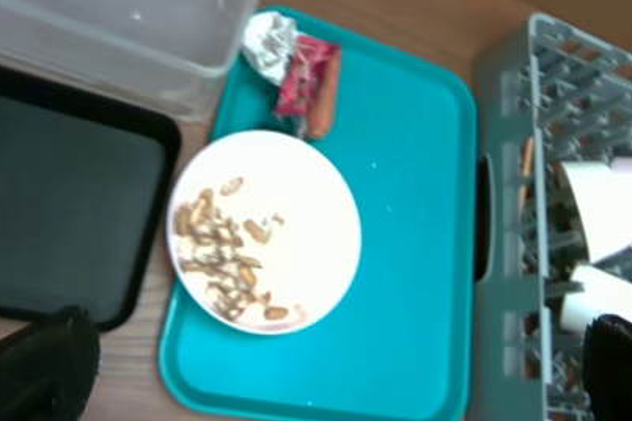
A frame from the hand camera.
With respect to the fingers, the black tray at pixel column 7, row 168 is located on the left.
The side-to-side move that centers the gripper on the white bowl at pixel column 294, row 189 is 5cm to the left.
